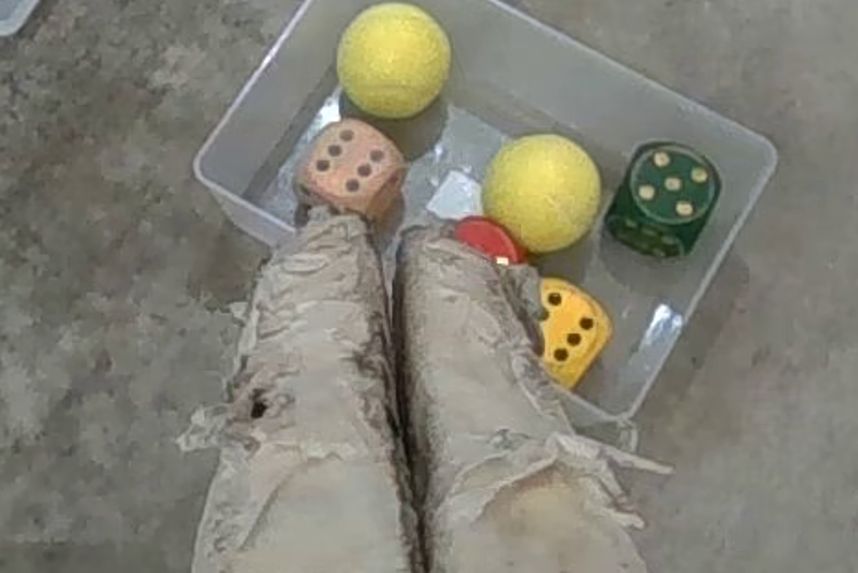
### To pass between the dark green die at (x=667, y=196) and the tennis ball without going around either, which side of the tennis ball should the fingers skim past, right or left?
right

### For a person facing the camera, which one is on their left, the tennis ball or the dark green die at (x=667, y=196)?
the dark green die

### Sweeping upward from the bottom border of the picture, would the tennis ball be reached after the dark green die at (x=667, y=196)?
yes

